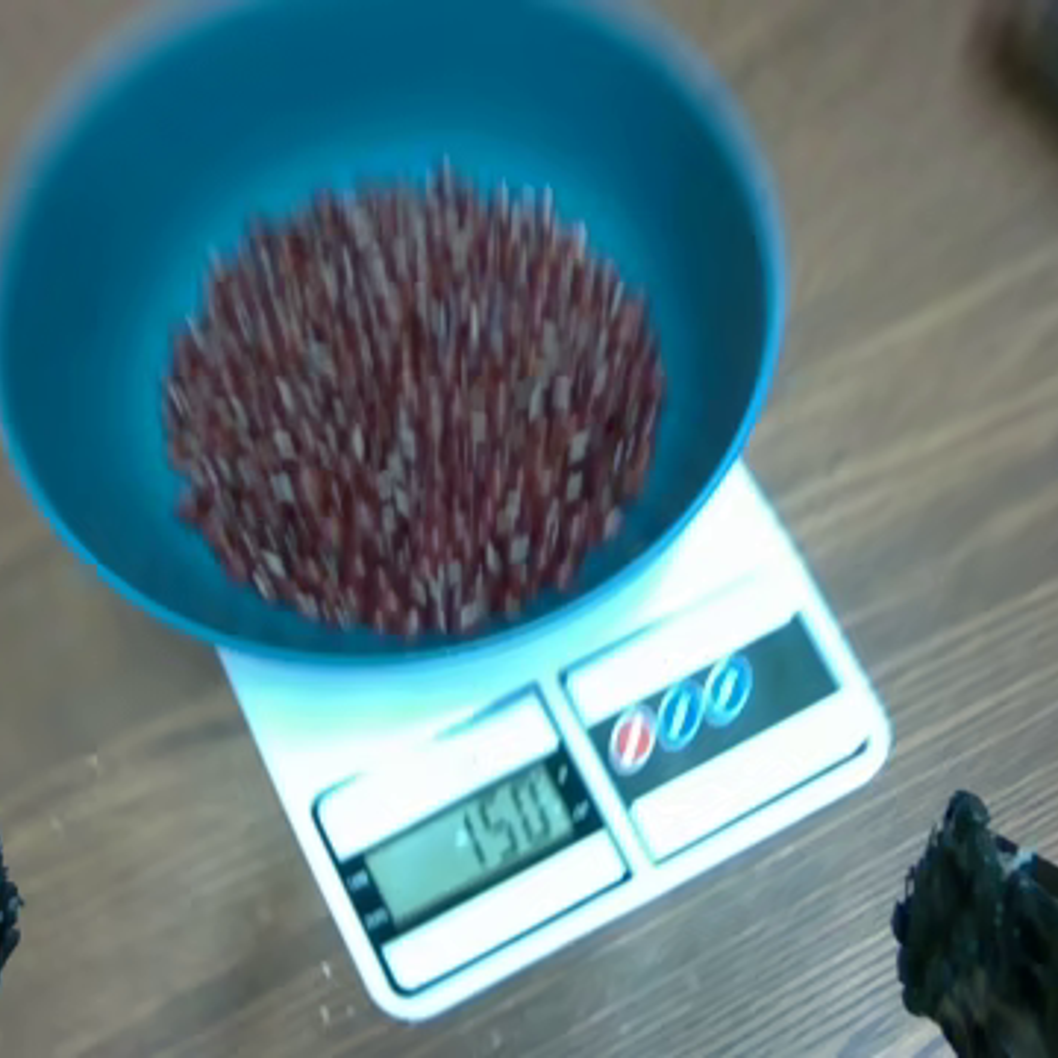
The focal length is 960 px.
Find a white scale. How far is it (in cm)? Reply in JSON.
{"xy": [521, 780], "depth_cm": 25.2}
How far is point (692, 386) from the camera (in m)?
0.230
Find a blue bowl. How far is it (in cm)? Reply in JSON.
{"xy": [260, 101], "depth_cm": 24.5}
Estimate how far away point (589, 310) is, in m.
0.252
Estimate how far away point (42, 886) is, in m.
0.267
